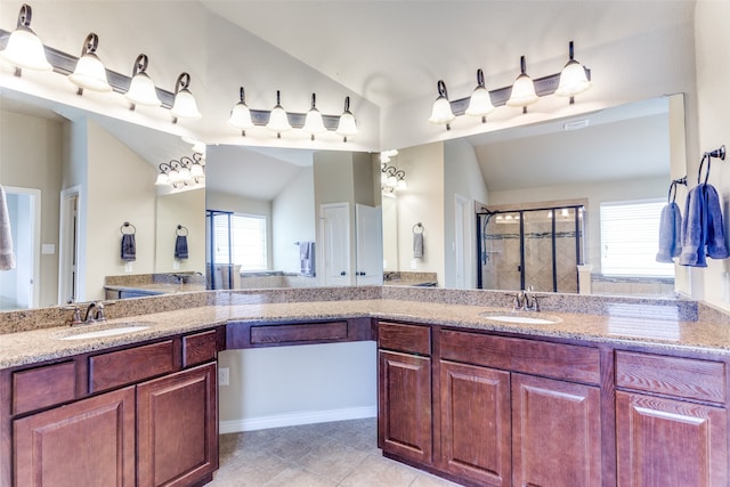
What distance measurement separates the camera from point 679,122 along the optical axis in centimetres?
182

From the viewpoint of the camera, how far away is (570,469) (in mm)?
1510

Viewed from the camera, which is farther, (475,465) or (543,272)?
(543,272)

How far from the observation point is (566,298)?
2.06m

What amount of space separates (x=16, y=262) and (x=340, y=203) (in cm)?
180

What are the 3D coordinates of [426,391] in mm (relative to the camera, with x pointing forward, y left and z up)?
(1872, -323, -786)

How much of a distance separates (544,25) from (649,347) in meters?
1.78

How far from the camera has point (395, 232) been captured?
2703 millimetres

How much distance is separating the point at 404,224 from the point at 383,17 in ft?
4.44

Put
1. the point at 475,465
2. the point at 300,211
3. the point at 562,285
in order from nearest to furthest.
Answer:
the point at 475,465 < the point at 562,285 < the point at 300,211

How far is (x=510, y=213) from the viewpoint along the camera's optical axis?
7.55ft

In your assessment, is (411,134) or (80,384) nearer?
(80,384)

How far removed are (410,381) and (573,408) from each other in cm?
77

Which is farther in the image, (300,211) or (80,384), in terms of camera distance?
(300,211)

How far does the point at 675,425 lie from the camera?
4.33 ft

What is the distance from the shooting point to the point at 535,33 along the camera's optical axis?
2.08 meters

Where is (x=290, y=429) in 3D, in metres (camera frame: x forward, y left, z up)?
(2.44, 0.52, -1.28)

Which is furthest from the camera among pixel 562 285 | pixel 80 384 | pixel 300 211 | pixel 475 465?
pixel 300 211

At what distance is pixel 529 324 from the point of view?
165cm

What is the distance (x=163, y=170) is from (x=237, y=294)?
3.03 ft

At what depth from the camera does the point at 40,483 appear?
4.14ft

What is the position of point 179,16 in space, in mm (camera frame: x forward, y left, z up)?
(2211, 1160, 1421)

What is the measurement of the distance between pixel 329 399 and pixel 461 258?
139 cm
